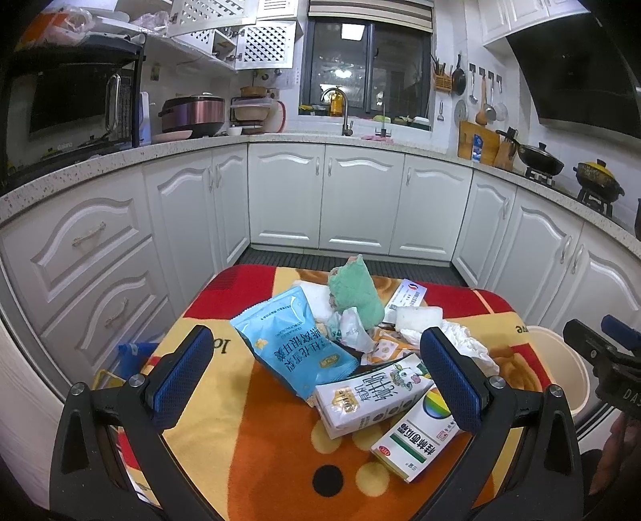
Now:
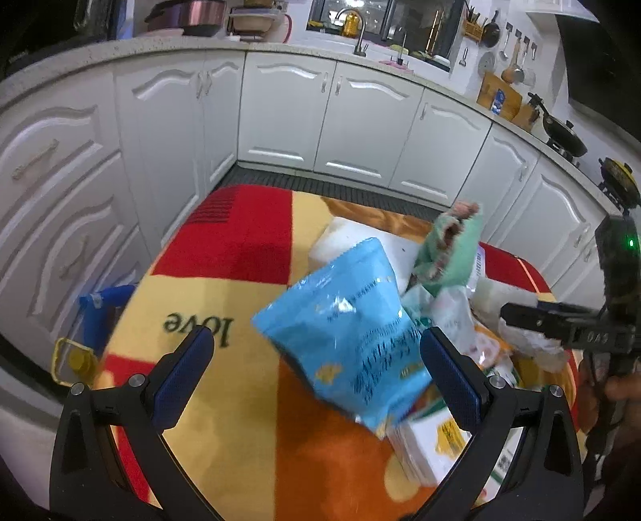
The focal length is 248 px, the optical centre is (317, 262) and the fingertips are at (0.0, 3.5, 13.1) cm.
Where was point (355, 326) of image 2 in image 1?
[276, 323]
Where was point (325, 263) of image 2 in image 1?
[272, 299]
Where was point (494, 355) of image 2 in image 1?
[392, 352]
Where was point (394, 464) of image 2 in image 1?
[319, 425]
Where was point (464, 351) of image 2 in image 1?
[362, 348]
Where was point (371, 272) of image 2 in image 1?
[290, 300]
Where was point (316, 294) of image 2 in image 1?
[260, 310]
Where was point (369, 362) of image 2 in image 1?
[289, 346]
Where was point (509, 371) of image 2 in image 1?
[414, 365]
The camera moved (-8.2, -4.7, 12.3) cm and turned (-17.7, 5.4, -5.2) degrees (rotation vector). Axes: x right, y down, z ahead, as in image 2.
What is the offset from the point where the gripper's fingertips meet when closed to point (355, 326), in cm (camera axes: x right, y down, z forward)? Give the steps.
In image 1: (276, 323)
Lens distortion: small
Corrected for the turn = (276, 323) rotated by (17.7, -5.4, 5.2) degrees = (251, 241)
Parallax in x = 251 - 355 = -104 px
Pixels from centre = 251 - 317 = -66 px
Depth = (focal length * move right - pixels from centre * move ahead) / parallax = (248 * (-8.2) - (-66) * 12.3) / (-104) = (-2033.6 - (-811.8)) / (-104) = -1221.8 / (-104) = 11.7 cm
Right of the camera = (x - centre x) * depth / focal length = (355 - 317) * 11.7 / 248 = 1.8 cm
Down from the camera = (y - centre y) * depth / focal length = (326 - 262) * 11.7 / 248 = 3.0 cm
From the fingertips = (right, down, depth) - fingertips = (1.8, 3.0, 11.7) - (0.0, 3.5, 13.1) = (1.8, -0.5, -1.4) cm
Between the fingers? yes
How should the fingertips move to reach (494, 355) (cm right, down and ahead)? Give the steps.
In image 1: (392, 352)
Lens distortion: too large to triangulate
Estimated depth ≈ 13.8 cm
Right of the camera ≈ 13.1 cm
Down from the camera ≈ 6.9 cm
From the fingertips = (right, down, depth) - fingertips = (13.1, 6.9, 13.8) - (0.0, 3.5, 13.1) = (13.1, 3.4, 0.7) cm
Between the fingers? no
